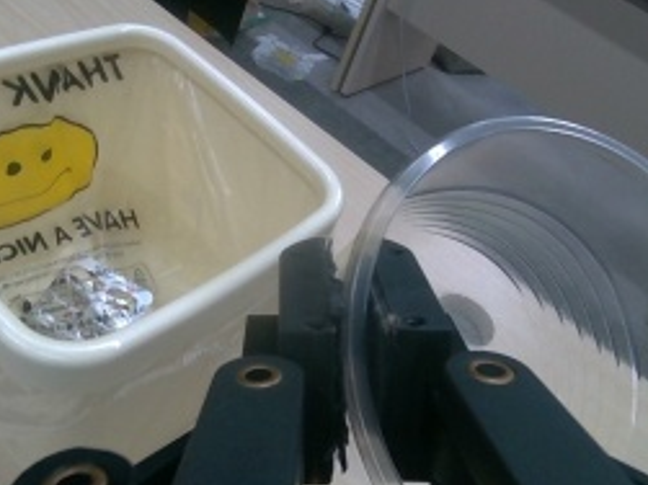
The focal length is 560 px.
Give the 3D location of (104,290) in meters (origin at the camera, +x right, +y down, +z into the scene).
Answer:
(-0.124, 0.027, 0.309)

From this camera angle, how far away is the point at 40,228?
12.54 inches

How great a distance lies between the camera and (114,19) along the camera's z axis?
21.85 inches

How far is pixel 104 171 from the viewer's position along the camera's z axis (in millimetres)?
329

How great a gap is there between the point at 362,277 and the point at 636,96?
149.7 centimetres

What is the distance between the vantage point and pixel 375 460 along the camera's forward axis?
0.271 ft

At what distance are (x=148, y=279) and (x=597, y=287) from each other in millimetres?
263

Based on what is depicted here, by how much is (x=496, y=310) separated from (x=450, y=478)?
114 millimetres

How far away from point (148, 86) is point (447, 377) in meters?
0.276

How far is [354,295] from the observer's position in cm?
9.1

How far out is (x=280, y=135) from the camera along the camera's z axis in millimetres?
263

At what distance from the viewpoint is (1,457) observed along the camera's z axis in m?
0.266

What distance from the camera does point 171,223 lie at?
13.65 inches

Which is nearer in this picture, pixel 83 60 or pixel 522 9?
pixel 83 60

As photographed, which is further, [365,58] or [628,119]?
[365,58]

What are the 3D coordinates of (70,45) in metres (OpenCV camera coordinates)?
(-0.121, -0.094, 0.259)

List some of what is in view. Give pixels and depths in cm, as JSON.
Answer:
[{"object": "lid", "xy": [571, 308], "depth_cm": 17.6}, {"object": "bin", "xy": [86, 207], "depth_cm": 33.6}]

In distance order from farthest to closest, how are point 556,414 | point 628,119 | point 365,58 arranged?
point 365,58, point 628,119, point 556,414
